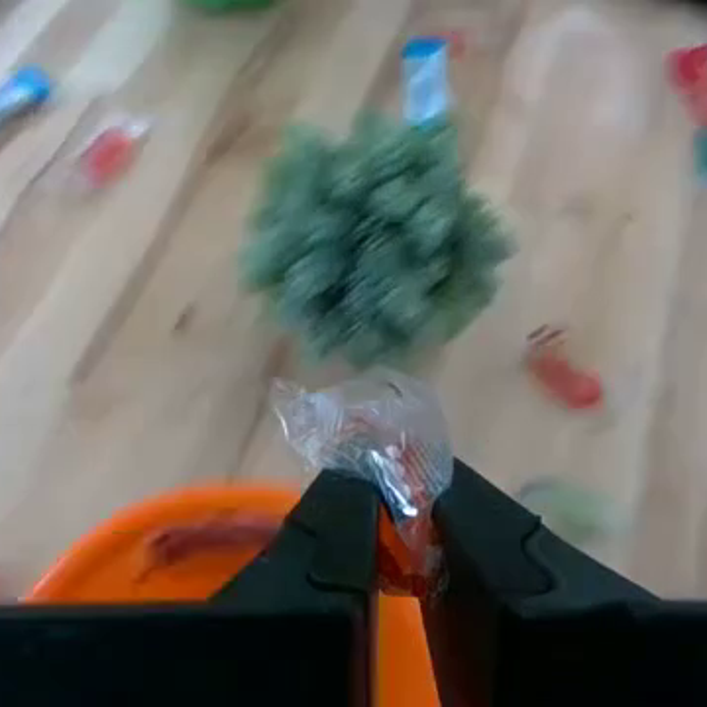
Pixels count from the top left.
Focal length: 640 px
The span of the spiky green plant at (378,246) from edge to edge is 13.5 cm.
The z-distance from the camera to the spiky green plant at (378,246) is 30.1 cm.
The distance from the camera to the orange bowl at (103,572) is 24.0 cm.
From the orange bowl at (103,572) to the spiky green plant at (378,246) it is 18.3 cm.
